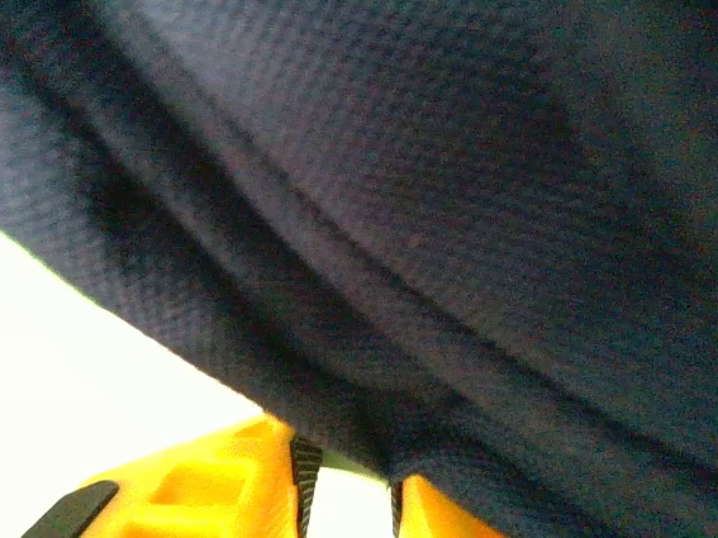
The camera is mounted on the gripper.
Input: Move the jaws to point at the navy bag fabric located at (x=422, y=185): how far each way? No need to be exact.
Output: 1 centimeter to the right and 5 centimeters up
